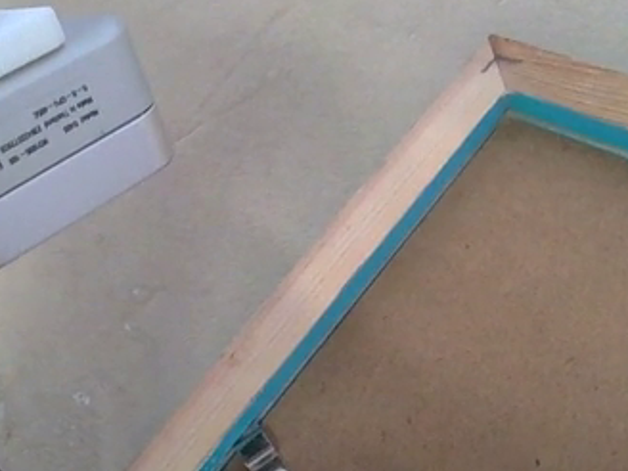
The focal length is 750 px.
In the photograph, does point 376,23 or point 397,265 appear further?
point 376,23

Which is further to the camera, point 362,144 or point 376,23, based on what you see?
point 376,23

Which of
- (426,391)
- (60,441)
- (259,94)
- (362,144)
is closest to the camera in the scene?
(426,391)

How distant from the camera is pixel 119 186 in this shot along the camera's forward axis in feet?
0.381

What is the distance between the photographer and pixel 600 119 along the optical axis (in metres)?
0.196

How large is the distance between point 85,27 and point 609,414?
0.128m

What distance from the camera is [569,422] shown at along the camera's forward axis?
16.3 cm

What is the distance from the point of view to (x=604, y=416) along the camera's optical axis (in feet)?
0.532

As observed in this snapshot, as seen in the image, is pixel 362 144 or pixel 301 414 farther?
pixel 362 144

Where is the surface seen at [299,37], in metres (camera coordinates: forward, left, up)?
(0.262, 0.006, 0.066)

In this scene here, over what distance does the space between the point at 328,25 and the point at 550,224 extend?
11.1 centimetres

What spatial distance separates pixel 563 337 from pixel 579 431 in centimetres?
2.2

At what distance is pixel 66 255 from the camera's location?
0.231 meters

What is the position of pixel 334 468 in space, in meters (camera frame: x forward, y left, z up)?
(0.166, -0.004, -0.052)

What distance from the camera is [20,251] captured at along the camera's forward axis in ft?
0.353

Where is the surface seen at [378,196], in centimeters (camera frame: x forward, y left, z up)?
(20.7, -1.6, 1.0)

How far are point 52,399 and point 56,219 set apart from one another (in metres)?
0.110

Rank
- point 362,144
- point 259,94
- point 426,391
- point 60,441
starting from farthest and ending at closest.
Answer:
point 259,94 → point 362,144 → point 60,441 → point 426,391

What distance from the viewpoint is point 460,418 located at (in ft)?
0.549

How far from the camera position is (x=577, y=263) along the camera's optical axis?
18.4cm

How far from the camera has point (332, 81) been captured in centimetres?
24.7

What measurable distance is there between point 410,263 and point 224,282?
0.054 meters

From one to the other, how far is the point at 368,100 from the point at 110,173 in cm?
13.6
